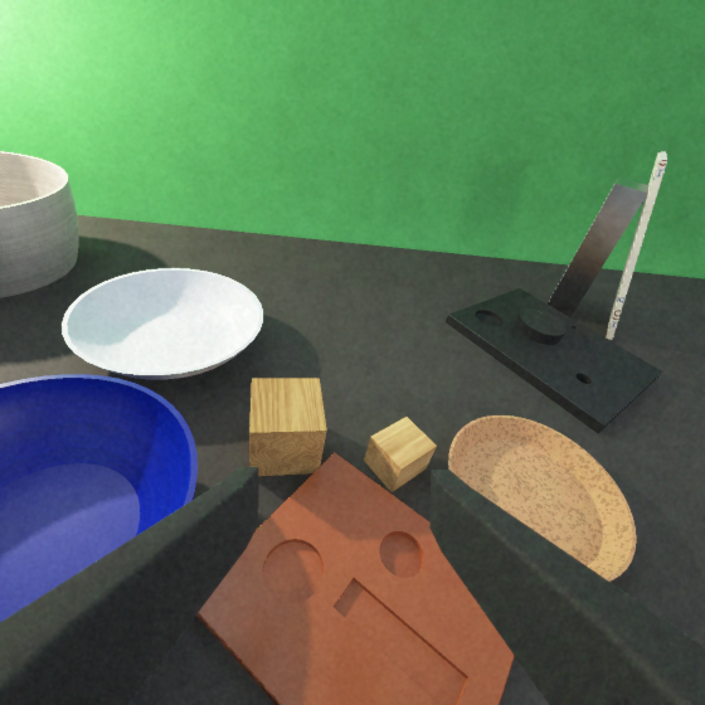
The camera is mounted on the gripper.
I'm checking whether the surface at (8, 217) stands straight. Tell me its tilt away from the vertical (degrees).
0
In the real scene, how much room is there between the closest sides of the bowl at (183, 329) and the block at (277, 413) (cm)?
3.7
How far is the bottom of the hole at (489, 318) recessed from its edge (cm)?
0.5
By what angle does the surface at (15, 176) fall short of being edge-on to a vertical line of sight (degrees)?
3
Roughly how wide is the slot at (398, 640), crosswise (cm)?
1.7
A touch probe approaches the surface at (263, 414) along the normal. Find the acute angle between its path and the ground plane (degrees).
90
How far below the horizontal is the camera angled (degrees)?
39
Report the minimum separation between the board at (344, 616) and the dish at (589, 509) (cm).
1.0
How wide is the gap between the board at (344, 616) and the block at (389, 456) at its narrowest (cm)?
0.6
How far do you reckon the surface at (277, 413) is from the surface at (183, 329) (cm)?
15.7
